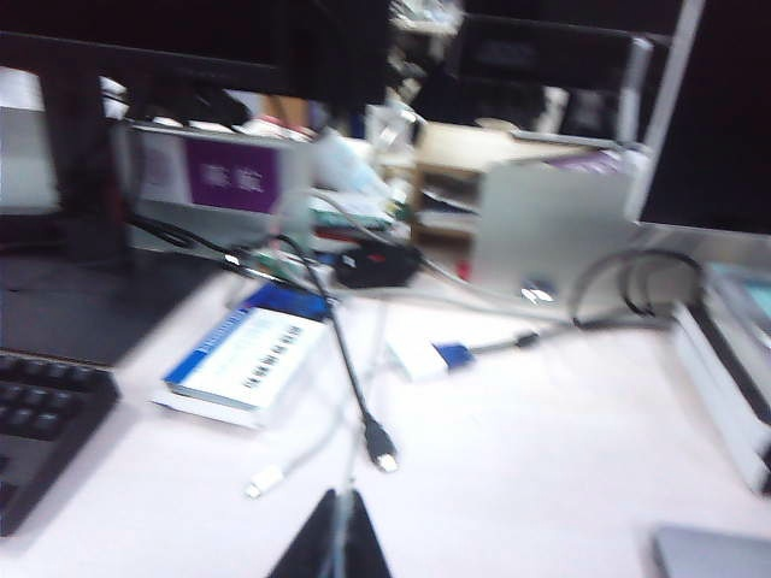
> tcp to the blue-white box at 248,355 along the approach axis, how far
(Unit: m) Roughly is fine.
about 0.34 metres
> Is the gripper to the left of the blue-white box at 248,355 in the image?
nope
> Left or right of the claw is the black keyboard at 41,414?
left
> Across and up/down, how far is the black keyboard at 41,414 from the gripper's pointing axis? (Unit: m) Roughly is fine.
0.25 metres left / 0.19 metres down
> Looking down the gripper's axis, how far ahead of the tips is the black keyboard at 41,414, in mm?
about 238 millimetres
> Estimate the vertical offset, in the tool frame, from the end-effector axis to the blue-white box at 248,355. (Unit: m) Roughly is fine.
0.21 metres down
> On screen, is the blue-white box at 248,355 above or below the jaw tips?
above
